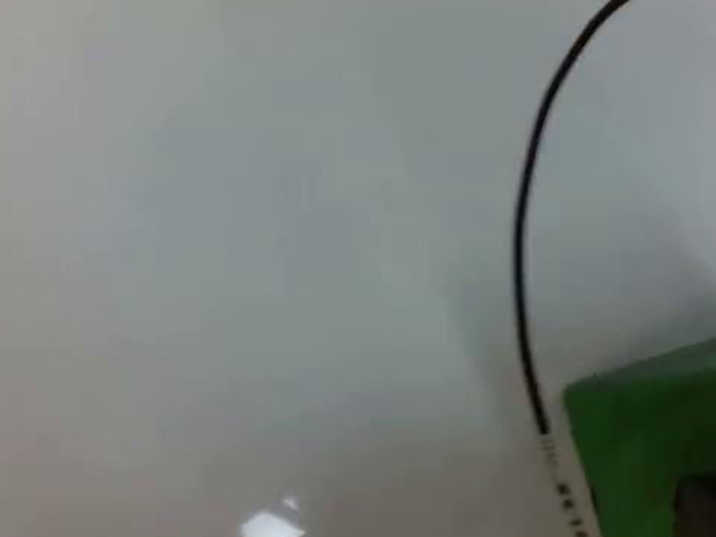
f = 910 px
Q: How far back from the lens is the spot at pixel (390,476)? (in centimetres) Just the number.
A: 15.1
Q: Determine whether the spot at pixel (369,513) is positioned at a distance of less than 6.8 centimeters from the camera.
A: no
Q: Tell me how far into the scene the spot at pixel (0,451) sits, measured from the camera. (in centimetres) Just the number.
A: 13.1
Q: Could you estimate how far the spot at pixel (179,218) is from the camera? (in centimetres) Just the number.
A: 14.8
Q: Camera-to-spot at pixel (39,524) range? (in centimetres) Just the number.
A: 13.0
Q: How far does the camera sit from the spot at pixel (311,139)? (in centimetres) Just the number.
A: 16.0
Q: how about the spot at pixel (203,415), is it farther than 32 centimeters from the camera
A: no
